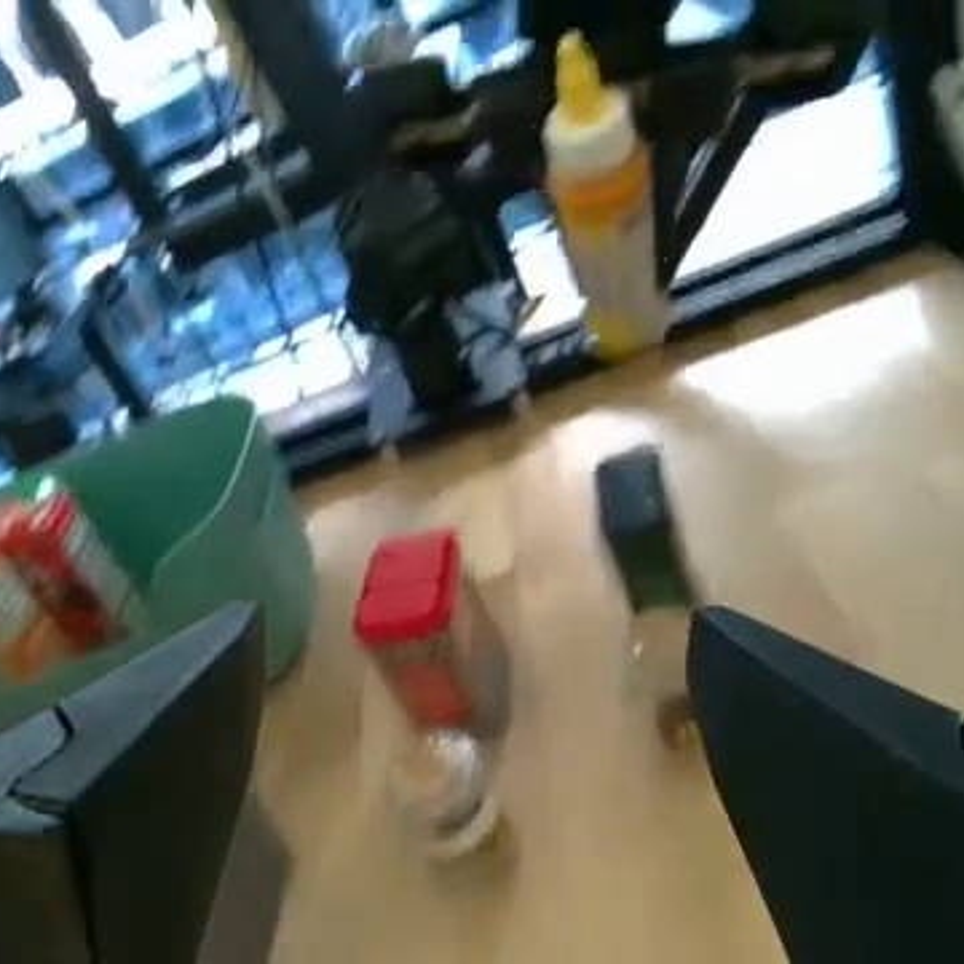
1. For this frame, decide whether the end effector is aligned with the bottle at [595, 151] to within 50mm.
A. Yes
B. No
B. No
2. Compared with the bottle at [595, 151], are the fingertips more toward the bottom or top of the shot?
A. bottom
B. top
A. bottom
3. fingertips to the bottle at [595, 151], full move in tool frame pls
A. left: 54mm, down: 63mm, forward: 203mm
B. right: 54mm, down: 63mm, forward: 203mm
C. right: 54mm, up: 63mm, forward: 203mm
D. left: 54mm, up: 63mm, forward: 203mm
C. right: 54mm, up: 63mm, forward: 203mm
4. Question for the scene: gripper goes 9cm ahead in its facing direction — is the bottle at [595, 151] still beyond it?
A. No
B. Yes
B. Yes
